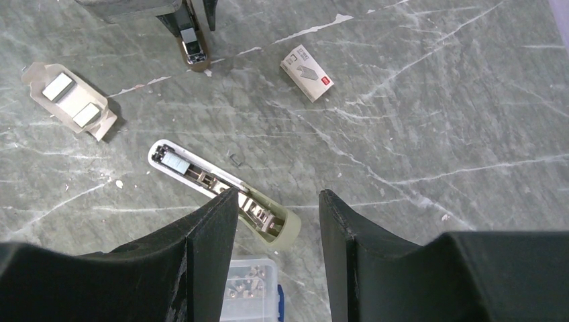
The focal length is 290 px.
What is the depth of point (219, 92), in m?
0.30
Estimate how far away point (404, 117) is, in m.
0.34
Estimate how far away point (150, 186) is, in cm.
28.9
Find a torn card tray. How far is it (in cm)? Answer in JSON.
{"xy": [60, 90], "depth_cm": 27.3}
